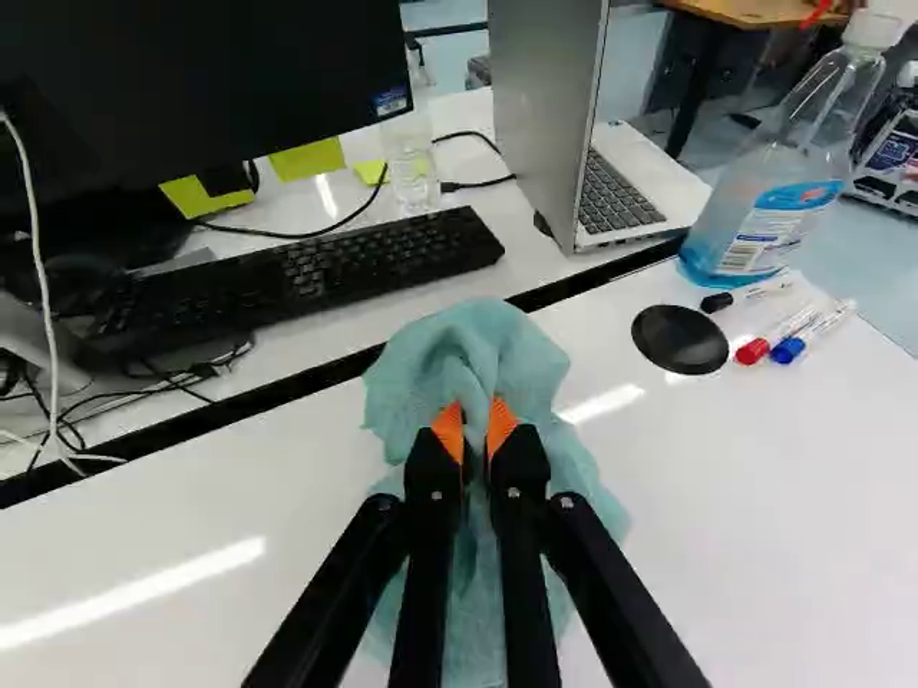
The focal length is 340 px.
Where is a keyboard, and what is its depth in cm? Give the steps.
Position in the image: (158, 314)
Edges: (91, 328), (492, 234)
Apparent size = sqrt((492 - 91)^2 + (328 - 234)^2) = 412 px
True size ≈ 43.1 cm
Distance from the camera = focal length * true size / apparent size = 340 * 43.1 / 412 = 35.6 cm
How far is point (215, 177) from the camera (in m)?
0.312
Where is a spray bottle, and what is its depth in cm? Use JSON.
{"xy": [789, 172], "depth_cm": 28.4}
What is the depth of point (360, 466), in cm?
28.4
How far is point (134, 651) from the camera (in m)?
0.214
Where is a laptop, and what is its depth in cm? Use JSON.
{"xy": [600, 185], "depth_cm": 47.1}
